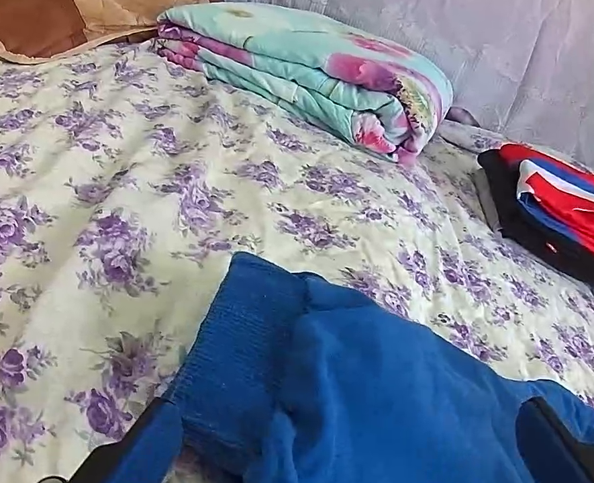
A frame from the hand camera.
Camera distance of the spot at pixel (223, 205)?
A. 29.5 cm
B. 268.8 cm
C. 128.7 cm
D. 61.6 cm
A. 29.5 cm
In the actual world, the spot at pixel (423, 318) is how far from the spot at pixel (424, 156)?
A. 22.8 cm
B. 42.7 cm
B. 42.7 cm
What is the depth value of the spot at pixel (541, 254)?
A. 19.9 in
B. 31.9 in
A. 19.9 in
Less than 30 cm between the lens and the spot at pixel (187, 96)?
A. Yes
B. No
B. No
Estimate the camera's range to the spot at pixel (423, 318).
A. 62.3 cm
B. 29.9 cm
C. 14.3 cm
B. 29.9 cm
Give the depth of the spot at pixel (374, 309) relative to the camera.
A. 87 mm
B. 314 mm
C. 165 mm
C. 165 mm
